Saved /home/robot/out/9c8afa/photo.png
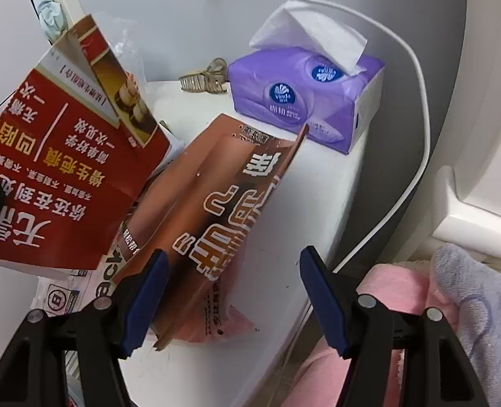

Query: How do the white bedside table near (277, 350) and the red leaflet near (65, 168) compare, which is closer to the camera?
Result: red leaflet
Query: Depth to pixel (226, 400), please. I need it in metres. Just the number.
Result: 0.112
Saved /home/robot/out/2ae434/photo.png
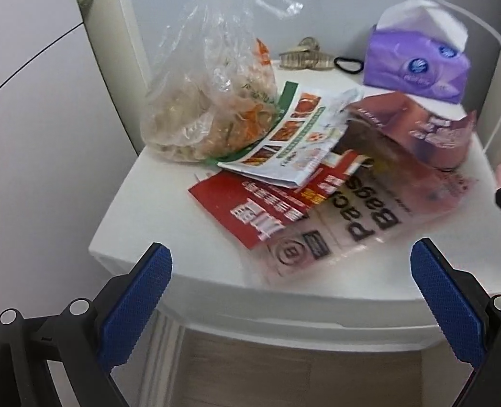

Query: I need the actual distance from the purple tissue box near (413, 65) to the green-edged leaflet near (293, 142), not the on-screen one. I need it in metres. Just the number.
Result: 0.188
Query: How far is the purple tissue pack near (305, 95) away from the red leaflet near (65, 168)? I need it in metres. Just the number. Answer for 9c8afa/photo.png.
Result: 0.180
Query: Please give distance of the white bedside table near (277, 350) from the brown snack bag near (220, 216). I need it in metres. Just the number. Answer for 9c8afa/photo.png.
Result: 0.091
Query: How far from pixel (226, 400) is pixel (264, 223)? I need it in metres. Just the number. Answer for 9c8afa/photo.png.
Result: 0.126
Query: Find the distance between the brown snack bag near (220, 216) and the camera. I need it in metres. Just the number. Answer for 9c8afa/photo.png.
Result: 0.154
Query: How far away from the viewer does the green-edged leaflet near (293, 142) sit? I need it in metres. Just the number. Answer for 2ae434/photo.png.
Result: 0.268
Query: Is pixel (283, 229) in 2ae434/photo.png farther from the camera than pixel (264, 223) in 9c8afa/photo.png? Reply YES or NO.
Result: YES
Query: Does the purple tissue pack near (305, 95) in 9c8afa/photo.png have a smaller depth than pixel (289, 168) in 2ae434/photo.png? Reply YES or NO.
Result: YES
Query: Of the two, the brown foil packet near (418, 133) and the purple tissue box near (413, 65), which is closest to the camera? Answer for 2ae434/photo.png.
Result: brown foil packet
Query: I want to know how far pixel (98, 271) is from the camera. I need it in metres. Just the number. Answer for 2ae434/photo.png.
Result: 0.445
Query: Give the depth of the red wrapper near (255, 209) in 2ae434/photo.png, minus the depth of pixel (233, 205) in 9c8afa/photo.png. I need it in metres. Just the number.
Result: 0.072
